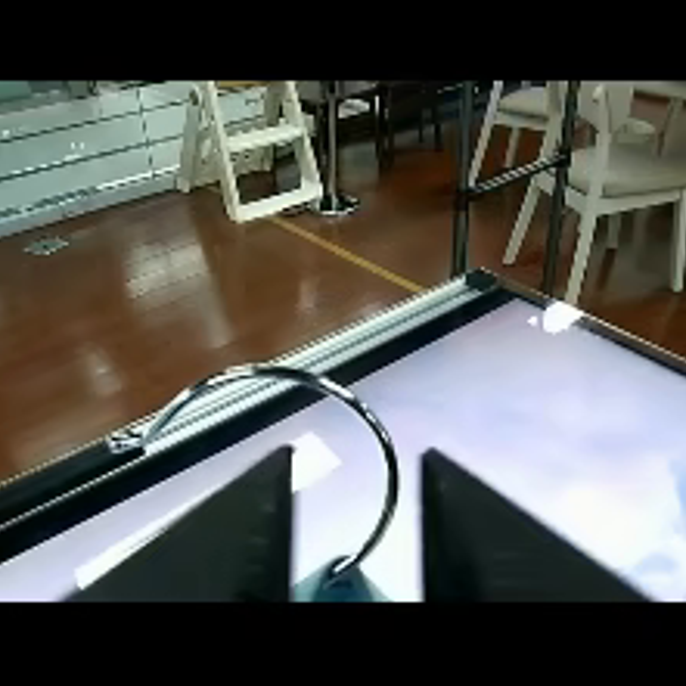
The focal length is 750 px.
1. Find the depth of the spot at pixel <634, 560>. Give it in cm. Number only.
73.9
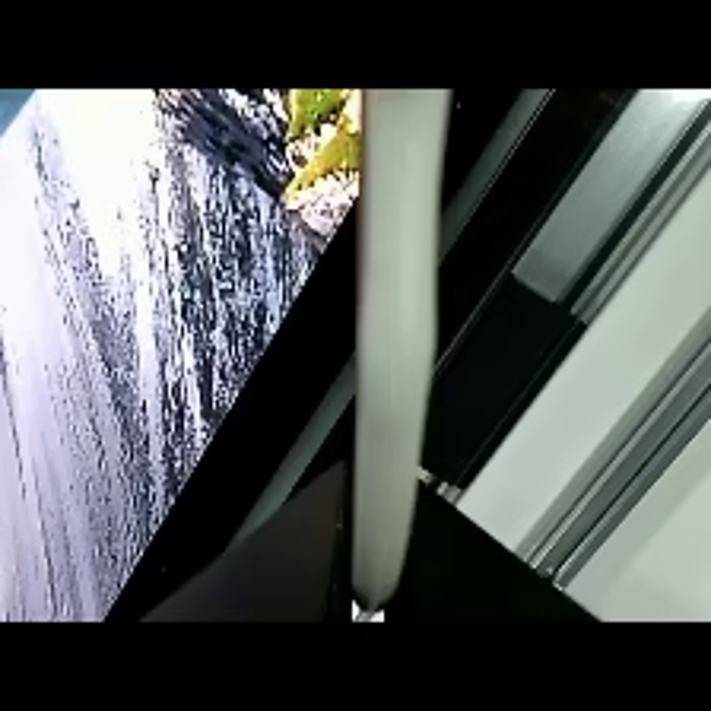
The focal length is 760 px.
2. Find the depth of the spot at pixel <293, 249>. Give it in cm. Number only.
35.3
